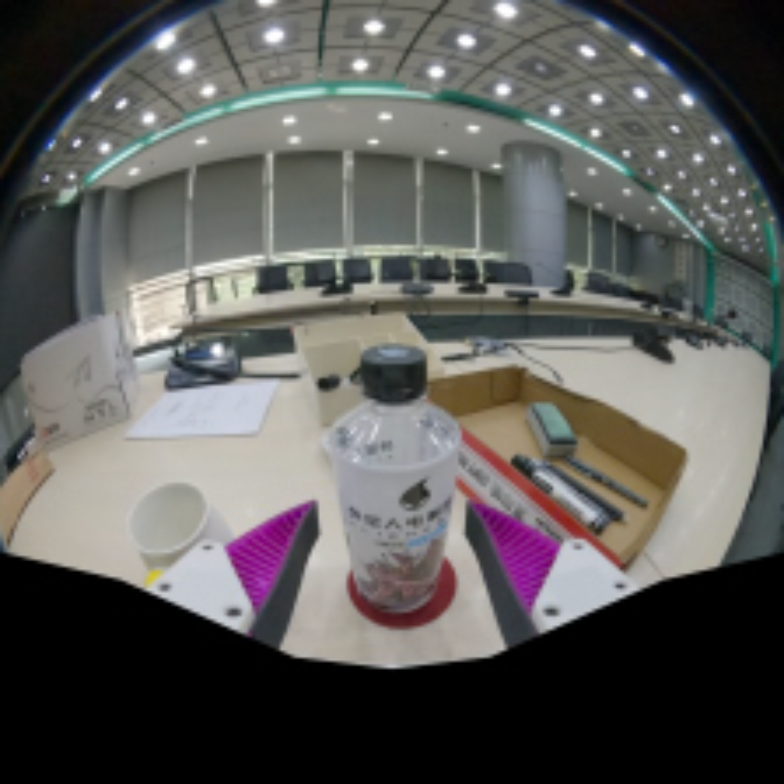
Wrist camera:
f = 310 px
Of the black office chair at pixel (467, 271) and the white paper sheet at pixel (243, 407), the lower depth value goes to the white paper sheet.
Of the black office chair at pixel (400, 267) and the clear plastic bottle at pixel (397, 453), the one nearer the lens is the clear plastic bottle.
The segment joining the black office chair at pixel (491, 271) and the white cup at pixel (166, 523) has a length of 6672 millimeters.
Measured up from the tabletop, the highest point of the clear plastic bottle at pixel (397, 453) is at 196 millimeters.
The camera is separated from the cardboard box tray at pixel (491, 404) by 488 millimeters.
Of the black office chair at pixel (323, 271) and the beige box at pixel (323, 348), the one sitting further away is the black office chair.
